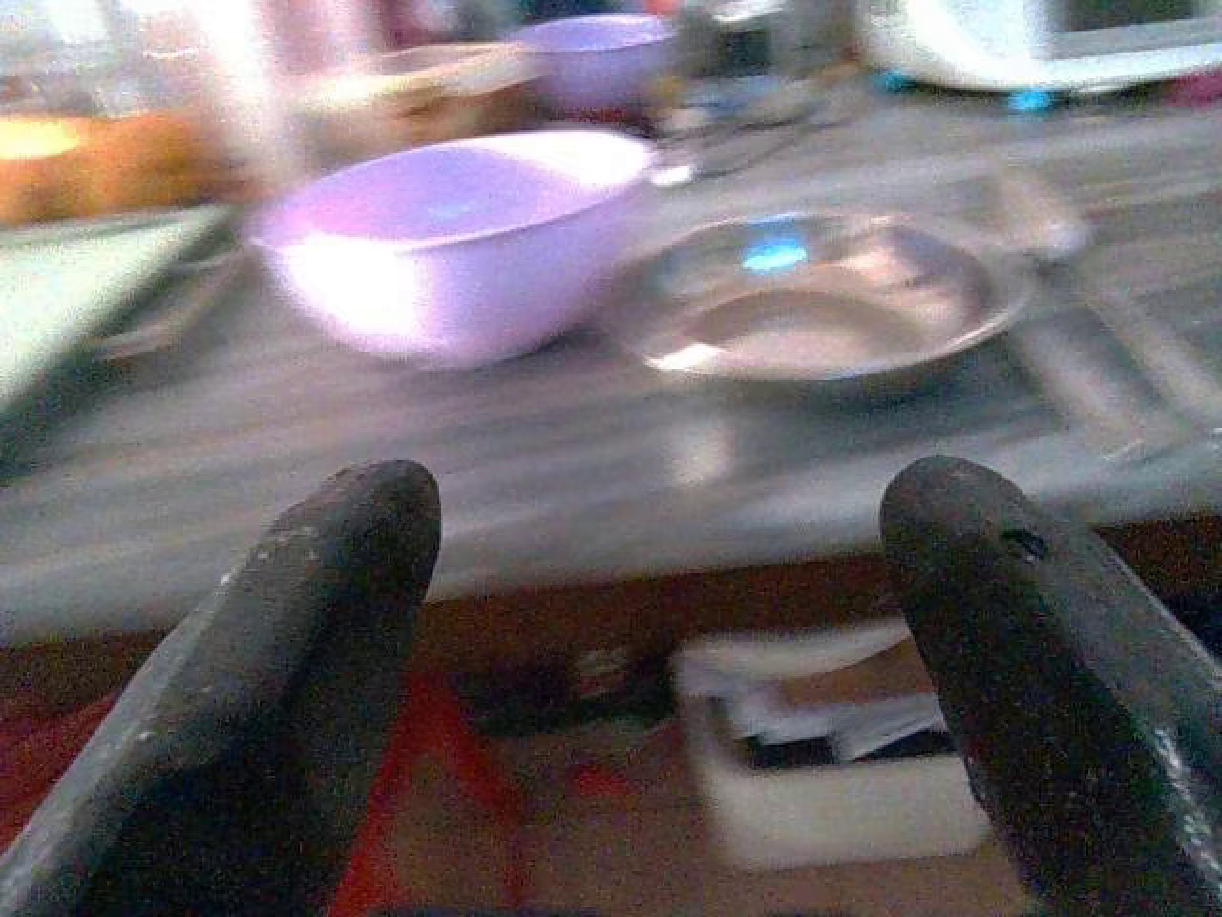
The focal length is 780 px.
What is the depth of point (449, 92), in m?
0.500
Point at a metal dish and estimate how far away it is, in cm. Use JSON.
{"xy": [837, 304], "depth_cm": 29.8}
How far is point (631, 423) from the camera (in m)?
0.252
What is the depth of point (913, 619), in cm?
9.3
